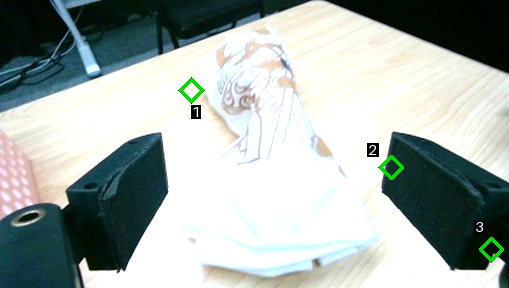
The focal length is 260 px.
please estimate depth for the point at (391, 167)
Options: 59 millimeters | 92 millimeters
92 millimeters
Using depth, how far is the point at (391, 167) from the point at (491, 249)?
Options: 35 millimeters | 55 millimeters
35 millimeters
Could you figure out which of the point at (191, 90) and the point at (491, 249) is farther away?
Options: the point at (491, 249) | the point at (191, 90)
the point at (191, 90)
